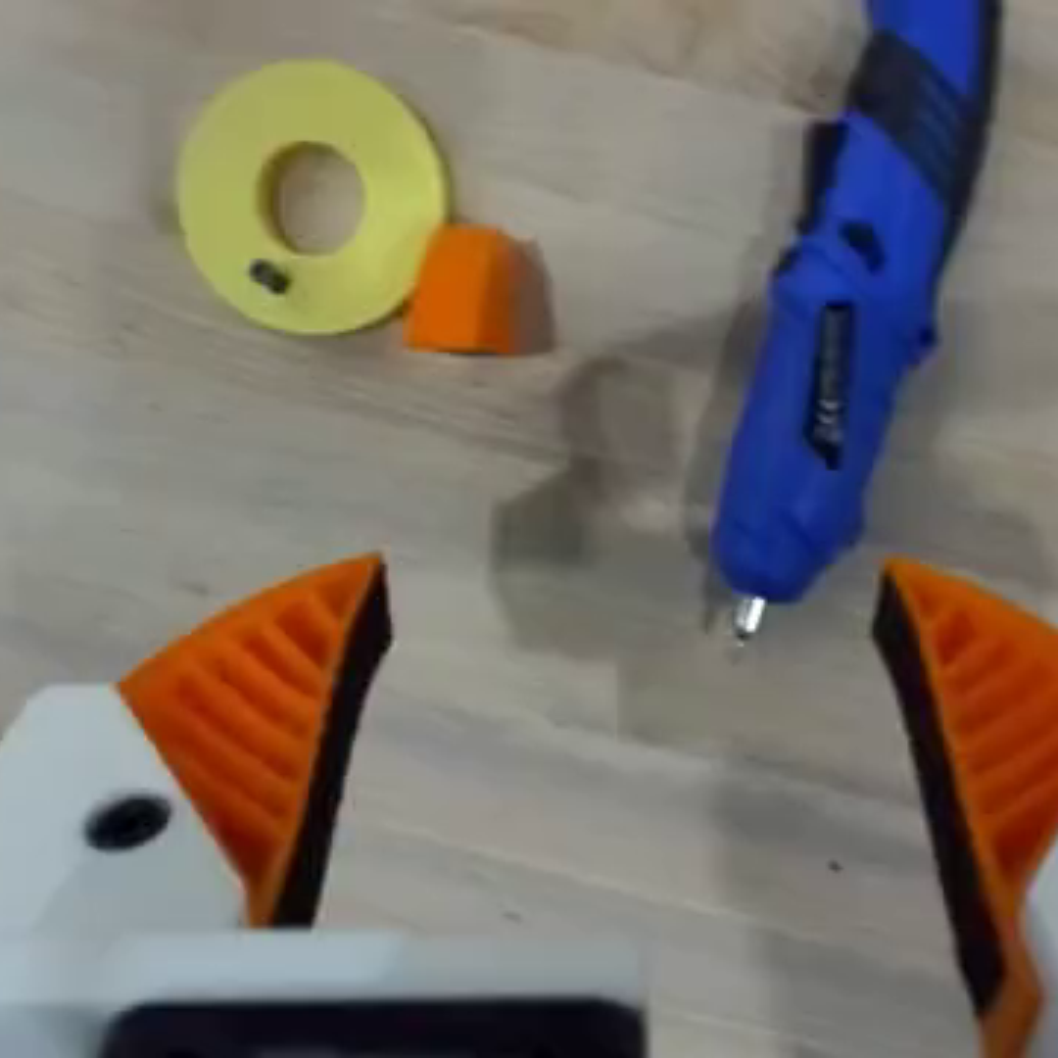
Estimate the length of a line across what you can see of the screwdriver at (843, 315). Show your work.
Physical size: about 5.5 cm
Edges: (767, 295), (935, 339)
Size in the image = sqrt((935 - 767)^2 + (339 - 295)^2) = 174 px
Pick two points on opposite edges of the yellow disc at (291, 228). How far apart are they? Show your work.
Physical size: about 8.7 cm
Edges: (250, 315), (365, 74)
Size in the image = sqrt((365 - 250)^2 + (315 - 74)^2) = 267 px
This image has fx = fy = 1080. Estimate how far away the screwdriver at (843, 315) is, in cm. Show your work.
Depth = focal length * physical size / size in the image = 1080 * 5.5 / 174 = 34.1 cm
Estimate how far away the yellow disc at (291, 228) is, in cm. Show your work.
Depth = focal length * physical size / size in the image = 1080 * 8.7 / 267 = 35.2 cm
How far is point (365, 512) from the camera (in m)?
0.38
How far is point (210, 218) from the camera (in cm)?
35.6
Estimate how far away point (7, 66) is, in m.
0.37
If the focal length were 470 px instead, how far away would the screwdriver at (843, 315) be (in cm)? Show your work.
Depth = focal length * physical size / size in the image = 470 * 5.5 / 174 = 14.9 cm
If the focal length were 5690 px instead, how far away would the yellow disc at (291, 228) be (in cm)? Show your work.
Depth = focal length * physical size / size in the image = 5690 * 8.7 / 267 = 185.4 cm
